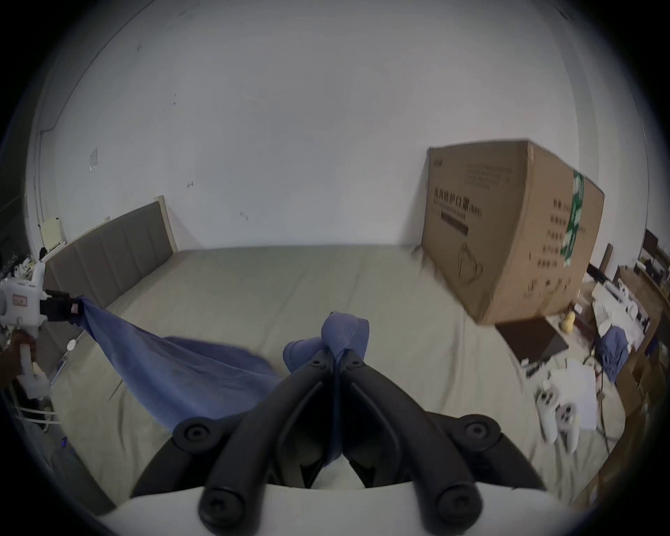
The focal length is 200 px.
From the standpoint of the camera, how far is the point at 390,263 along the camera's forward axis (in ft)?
2.596

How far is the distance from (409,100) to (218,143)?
3.097 feet

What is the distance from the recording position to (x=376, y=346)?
427 mm

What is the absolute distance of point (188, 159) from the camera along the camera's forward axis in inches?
31.70

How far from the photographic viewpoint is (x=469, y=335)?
424 millimetres

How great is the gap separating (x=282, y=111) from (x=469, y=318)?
1094 mm

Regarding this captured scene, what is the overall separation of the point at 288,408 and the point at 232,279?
75.1cm

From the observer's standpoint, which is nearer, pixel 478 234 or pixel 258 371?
pixel 258 371

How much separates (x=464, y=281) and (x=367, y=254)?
439mm

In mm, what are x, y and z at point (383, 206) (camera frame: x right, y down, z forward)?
(233, -299, 906)

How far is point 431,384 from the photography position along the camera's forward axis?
32.4 centimetres

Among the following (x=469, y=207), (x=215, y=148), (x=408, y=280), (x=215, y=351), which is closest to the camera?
(x=215, y=351)

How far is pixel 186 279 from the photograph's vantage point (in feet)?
2.337

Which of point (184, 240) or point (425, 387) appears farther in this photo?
point (184, 240)

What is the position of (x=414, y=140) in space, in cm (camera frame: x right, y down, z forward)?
(36.5, -58.2, 73.8)

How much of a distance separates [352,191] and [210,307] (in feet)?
2.500

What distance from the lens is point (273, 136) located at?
2.518 ft

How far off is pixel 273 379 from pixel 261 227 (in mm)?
837

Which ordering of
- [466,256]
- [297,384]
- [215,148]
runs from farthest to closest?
[215,148], [466,256], [297,384]

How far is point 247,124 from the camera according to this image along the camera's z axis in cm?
73.2

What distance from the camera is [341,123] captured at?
72.8 cm

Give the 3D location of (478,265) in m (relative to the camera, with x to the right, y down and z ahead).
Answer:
(0.413, -0.010, 0.477)
